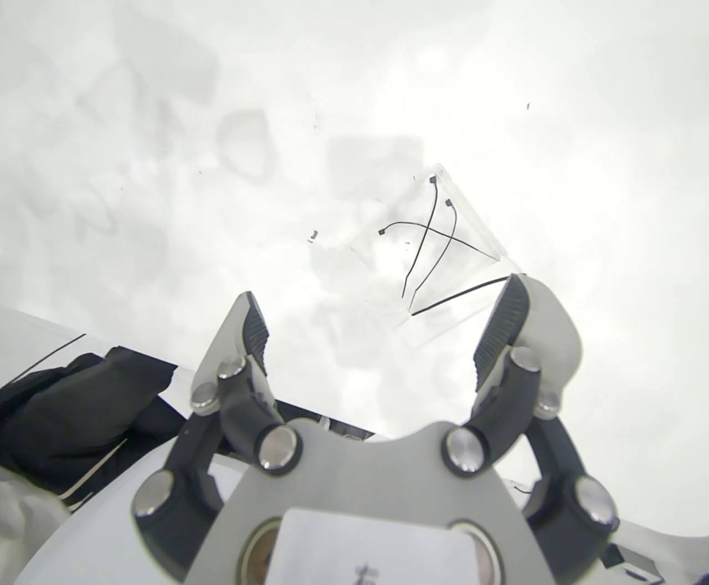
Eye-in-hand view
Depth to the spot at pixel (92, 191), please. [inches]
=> I'd say 8.3in.
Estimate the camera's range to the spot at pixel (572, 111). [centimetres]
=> 14.8cm or so.
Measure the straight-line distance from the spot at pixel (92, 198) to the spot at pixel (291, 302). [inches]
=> roughly 7.6in
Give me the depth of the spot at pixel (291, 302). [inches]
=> Somewhere near 9.0in.
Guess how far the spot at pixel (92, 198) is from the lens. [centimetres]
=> Its depth is about 21.5cm.
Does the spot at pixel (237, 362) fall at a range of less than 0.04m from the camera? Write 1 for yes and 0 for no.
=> 0
